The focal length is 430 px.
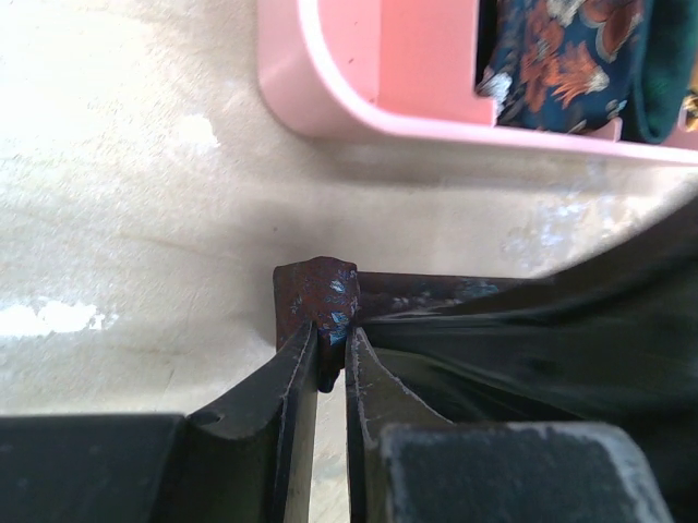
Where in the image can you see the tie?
(316, 295)

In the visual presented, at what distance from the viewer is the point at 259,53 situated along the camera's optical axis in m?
0.165

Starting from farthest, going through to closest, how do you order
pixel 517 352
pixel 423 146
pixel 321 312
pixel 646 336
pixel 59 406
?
pixel 423 146
pixel 59 406
pixel 321 312
pixel 517 352
pixel 646 336

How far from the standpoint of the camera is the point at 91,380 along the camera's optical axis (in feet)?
0.534

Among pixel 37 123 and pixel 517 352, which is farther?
pixel 37 123

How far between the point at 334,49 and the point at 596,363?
0.518 feet

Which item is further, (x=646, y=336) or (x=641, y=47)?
(x=641, y=47)

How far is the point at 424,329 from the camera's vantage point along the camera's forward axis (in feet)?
0.444

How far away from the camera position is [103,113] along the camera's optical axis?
15.1 cm

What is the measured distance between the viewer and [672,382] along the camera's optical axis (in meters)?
0.068

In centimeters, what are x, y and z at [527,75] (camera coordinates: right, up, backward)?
(5.5, 6.1, -13.5)

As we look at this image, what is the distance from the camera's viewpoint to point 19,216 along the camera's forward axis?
0.476ft

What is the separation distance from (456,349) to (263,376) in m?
0.055

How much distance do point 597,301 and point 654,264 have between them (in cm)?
1.5

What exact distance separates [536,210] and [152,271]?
0.208 metres

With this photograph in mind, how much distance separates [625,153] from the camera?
0.485 ft

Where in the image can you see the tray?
(328,108)

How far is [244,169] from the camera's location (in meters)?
0.176

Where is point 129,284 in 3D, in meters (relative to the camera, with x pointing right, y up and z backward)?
(-0.088, -0.008, -0.164)
